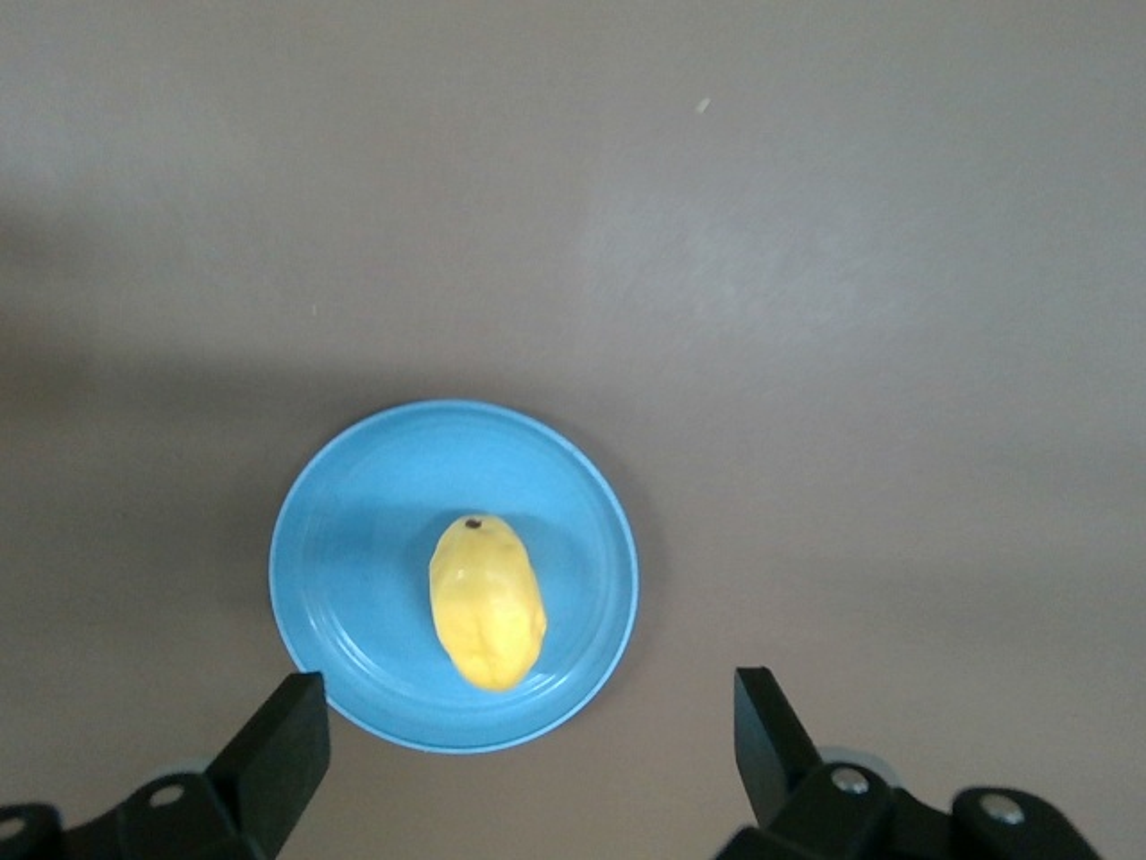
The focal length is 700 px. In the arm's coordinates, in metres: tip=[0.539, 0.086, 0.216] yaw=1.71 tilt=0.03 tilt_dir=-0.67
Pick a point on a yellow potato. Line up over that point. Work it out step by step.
Yellow potato: at (487, 604)
Going straight down, the gripper lands at: (561, 494)
Error right in the image ≈ -0.033 m
Error up in the image ≈ -0.042 m
Image right, in the arm's axes = (cos(yaw), sin(yaw)) = (cos(1.71), sin(1.71)) = (-0.139, 0.990)
Image up, in the arm's axes = (-sin(yaw), cos(yaw)) = (-0.990, -0.139)
Move = error right × image right + error up × image up = -0.033 × (-0.139, 0.990) + (-0.042) × (-0.990, -0.139) = (0.046, -0.027) m
New position = tip + move = (0.539, 0.086) + (0.046, -0.027) = (0.585, 0.059) m
Distance to move = √(0.046² + (-0.027)²) = 0.053 m
Lined up before moving (within 0.02 m)? 0.053 ≥ 0.02, so no
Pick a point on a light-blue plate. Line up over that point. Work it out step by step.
Light-blue plate: at (364, 518)
Going straight down, the gripper lands at: (561, 494)
Error right in the image ≈ -0.108 m
Error up in the image ≈ -0.014 m
Image right, in the arm's axes = (cos(yaw), sin(yaw)) = (cos(1.71), sin(1.71)) = (-0.139, 0.990)
Image up, in the arm's axes = (-sin(yaw), cos(yaw)) = (-0.990, -0.139)
Move = error right × image right + error up × image up = -0.108 × (-0.139, 0.990) + (-0.014) × (-0.990, -0.139) = (0.029, -0.105) m
New position = tip + move = (0.539, 0.086) + (0.029, -0.105) = (0.568, -0.019) m
Distance to move = √(0.029² + (-0.105)²) = 0.109 m
Lined up before moving (within 0.02 m)? 0.109 ≥ 0.02, so no
